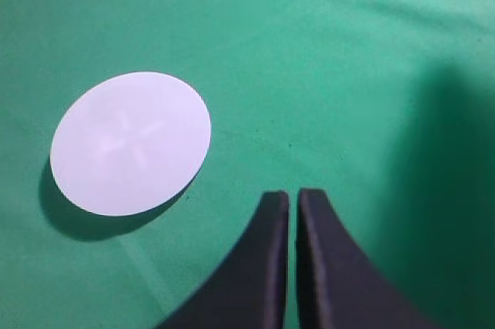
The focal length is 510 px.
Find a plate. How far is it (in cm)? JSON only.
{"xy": [132, 142], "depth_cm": 38.2}
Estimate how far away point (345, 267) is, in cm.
8.4
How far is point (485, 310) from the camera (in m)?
0.284
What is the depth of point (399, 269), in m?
0.304
